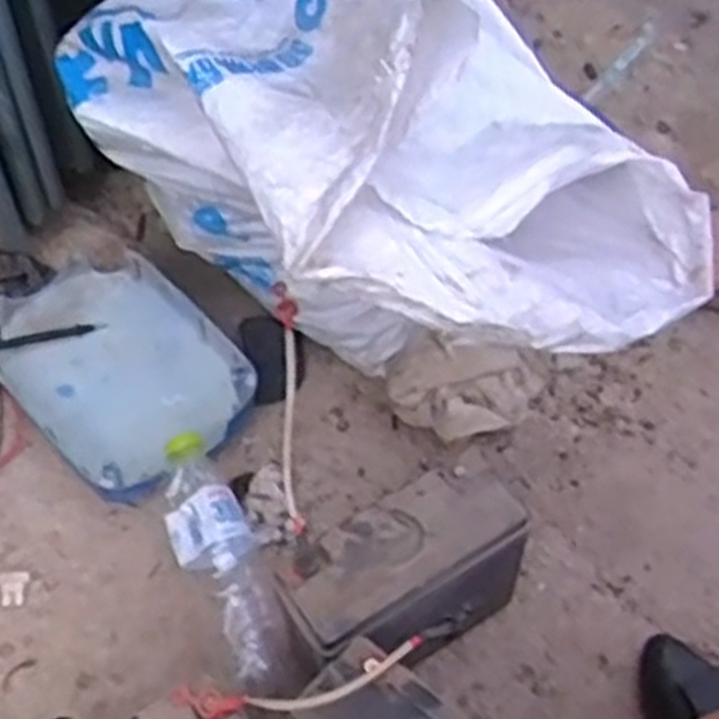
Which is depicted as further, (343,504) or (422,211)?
(343,504)

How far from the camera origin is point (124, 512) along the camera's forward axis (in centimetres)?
92.1

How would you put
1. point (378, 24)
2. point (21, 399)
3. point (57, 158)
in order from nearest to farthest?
point (378, 24) < point (21, 399) < point (57, 158)

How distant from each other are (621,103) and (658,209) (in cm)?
59.0

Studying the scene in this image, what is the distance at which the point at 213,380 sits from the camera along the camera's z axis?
98.4 centimetres

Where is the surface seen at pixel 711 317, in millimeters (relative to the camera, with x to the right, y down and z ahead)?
(363, -43, 1037)

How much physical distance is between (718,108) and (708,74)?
0.067 metres

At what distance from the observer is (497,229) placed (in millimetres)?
670

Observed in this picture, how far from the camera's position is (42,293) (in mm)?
999

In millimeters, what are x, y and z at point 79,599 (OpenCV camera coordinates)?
(-238, 204, 873)

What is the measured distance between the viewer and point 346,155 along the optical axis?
62.3cm

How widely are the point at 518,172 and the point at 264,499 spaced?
0.376 metres

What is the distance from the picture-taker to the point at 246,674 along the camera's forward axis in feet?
2.593

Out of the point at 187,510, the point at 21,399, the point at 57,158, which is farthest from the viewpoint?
the point at 57,158

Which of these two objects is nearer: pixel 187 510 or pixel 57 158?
pixel 187 510

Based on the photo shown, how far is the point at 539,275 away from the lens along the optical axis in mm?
658

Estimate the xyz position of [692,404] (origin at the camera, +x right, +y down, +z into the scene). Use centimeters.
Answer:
(32.7, 4.4, 98.8)

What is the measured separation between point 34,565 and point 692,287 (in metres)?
0.590

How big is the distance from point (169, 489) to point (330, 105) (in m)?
0.373

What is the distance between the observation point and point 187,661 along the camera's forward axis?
0.845m

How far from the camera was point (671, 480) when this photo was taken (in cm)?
94.1

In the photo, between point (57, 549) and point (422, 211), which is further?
point (57, 549)

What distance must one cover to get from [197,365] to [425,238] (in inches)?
16.07
